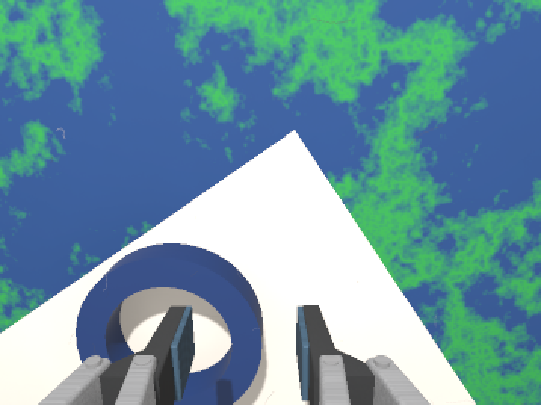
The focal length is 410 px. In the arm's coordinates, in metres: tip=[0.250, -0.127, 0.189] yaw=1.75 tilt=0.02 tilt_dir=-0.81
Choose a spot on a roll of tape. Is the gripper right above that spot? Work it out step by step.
Roll of tape: at (197, 278)
Spot straight below the gripper: (255, 248)
Gap right in the image ≈ -0.032 m
Gap up in the image ≈ -0.008 m
Image right, in the arm's axes = (cos(yaw), sin(yaw)) = (cos(1.75), sin(1.75)) = (-0.178, 0.984)
Image up, in the arm's axes = (-sin(yaw), cos(yaw)) = (-0.984, -0.178)
Move = gap right × image right + gap up × image up = -0.032 × (-0.178, 0.984) + (-0.008) × (-0.984, -0.178) = (0.014, -0.030) m
Target = tip + move = (0.250, -0.127) + (0.014, -0.030) = (0.264, -0.157) m
Distance to move = √(0.014² + (-0.030)²) = 0.033 m
Lined up (within 0.02 m)? 0.033 ≥ 0.02, so no
